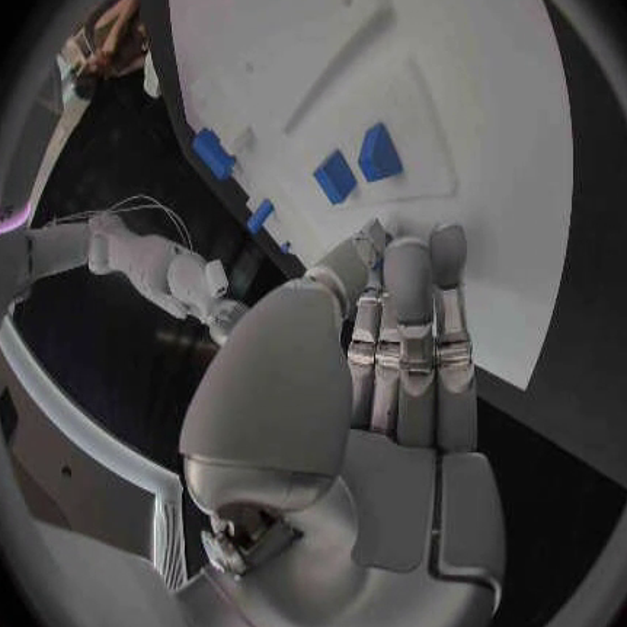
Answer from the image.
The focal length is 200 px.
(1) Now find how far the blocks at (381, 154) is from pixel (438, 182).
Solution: I get 1.1 inches.
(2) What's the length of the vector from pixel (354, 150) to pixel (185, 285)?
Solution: Just about 14.0 inches.
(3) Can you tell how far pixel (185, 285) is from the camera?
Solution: It's 13.0 inches away.
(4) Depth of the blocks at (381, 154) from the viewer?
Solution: It's 2.8 inches away.
